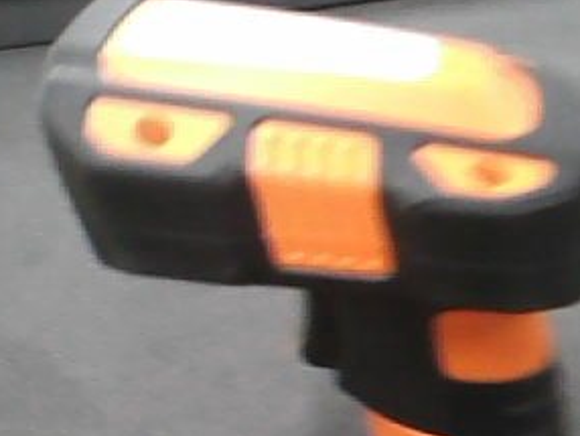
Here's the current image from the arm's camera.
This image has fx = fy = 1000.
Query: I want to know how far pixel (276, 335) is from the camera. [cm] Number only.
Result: 42.0
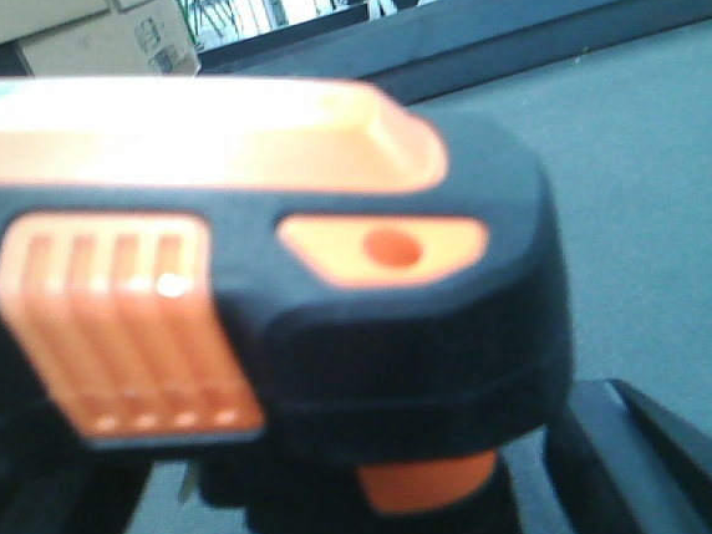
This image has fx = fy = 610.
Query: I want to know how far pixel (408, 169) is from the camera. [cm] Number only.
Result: 6.4
